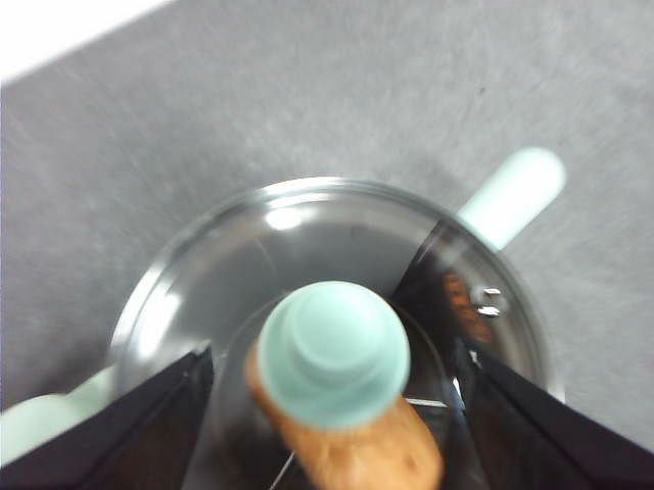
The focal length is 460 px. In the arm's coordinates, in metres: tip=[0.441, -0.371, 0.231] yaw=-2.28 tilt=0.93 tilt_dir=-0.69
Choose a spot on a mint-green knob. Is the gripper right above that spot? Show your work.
Mint-green knob: pixel (334, 353)
Where the gripper would land: (339, 364)
Error right in the image ≈ -0.001 m
Error up in the image ≈ 0.003 m
Image right, in the arm's axes = (cos(yaw), sin(yaw)) = (cos(-2.28), sin(-2.28)) = (-0.651, -0.759)
Image up, in the arm's axes = (-sin(yaw), cos(yaw)) = (0.759, -0.651)
Move = error right * image right + error up * image up = -0.001 * (-0.651, -0.759) + 0.003 * (0.759, -0.651) = (0.003, -0.001) m
New position = tip + move = (0.441, -0.371) + (0.003, -0.001) = (0.444, -0.372) m
Distance to move = sqrt(0.003^2 + (-0.001)^2) = 0.003 m
Lined up (within 0.02 m)? 0.003 < 0.02, so yes
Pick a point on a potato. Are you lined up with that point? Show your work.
Potato: pixel (354, 450)
Where the gripper would land: (339, 364)
Error right in the image ≈ 0.004 m
Error up in the image ≈ -0.014 m
Image right, in the arm's axes = (cos(yaw), sin(yaw)) = (cos(-2.28), sin(-2.28)) = (-0.651, -0.759)
Image up, in the arm's axes = (-sin(yaw), cos(yaw)) = (0.759, -0.651)
Move = error right * image right + error up * image up = 0.004 * (-0.651, -0.759) + (-0.014) * (0.759, -0.651) = (-0.013, 0.006) m
New position = tip + move = (0.441, -0.371) + (-0.013, 0.006) = (0.428, -0.365) m
Distance to move = sqrt((-0.013)^2 + 0.006^2) = 0.014 m
Lined up (within 0.02 m)? 0.014 < 0.02, so yes
